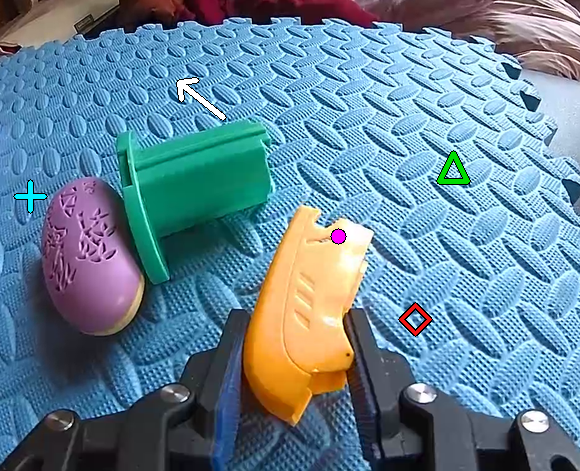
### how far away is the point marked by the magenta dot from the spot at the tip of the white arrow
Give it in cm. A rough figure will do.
Approximately 18 cm

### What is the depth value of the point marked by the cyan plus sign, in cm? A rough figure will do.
Approximately 18 cm

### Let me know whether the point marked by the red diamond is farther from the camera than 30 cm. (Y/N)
N

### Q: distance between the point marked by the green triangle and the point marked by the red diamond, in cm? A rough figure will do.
Approximately 9 cm

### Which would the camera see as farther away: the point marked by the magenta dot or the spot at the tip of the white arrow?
The spot at the tip of the white arrow

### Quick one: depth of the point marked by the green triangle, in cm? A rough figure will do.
Approximately 18 cm

